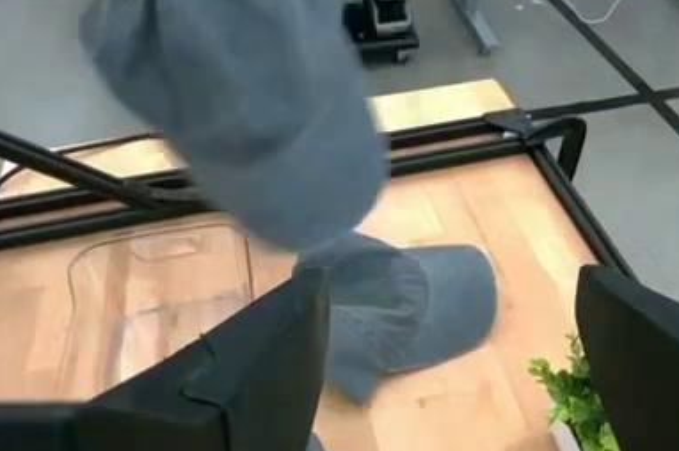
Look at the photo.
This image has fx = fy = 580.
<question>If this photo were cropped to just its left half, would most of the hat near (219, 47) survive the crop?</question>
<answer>Yes</answer>
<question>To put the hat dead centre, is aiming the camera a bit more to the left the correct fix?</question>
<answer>Yes</answer>
